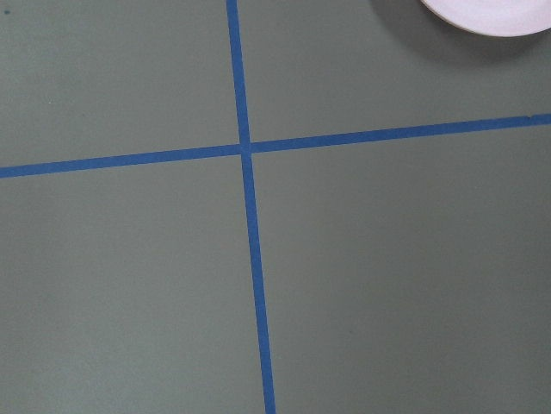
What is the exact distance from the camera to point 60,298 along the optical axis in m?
0.39

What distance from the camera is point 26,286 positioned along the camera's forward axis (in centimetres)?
39.2

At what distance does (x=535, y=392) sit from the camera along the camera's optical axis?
0.38 metres

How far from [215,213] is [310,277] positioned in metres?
0.11

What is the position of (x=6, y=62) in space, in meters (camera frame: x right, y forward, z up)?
(-0.261, 0.385, 0.142)

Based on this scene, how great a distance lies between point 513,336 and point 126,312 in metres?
0.37

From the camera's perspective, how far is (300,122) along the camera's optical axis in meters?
0.38

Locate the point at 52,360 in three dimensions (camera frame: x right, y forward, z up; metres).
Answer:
(-0.220, 0.393, -0.149)

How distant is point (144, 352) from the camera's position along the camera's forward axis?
0.39 metres

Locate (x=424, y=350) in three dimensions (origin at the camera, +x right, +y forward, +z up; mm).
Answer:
(144, 385, -136)

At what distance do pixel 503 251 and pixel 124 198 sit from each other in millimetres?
367

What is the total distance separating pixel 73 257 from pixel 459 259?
1.222 ft

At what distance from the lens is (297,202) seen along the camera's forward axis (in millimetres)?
383

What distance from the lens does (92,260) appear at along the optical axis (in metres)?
0.39

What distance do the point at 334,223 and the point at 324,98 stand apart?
11.9 centimetres

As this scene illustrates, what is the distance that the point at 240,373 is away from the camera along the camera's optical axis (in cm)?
38.9

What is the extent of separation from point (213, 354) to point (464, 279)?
0.25m

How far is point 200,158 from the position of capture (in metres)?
0.38
